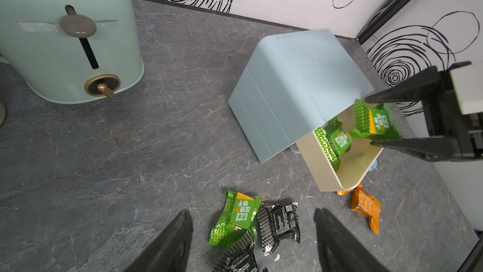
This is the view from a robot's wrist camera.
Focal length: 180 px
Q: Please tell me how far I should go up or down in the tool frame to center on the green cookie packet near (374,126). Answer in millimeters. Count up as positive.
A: -34
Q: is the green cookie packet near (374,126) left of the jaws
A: no
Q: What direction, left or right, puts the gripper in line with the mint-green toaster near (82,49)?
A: left
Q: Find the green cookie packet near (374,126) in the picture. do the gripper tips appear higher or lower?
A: lower
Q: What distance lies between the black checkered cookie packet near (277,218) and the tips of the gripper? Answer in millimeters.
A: 226
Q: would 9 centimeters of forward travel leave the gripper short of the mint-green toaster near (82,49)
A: yes
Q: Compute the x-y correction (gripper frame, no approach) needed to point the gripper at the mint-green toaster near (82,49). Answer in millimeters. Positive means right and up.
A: (-183, 59)
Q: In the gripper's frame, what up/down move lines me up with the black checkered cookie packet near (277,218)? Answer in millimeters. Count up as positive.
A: -184
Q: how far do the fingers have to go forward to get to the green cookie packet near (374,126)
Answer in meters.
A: 0.144
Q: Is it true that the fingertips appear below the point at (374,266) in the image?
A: no
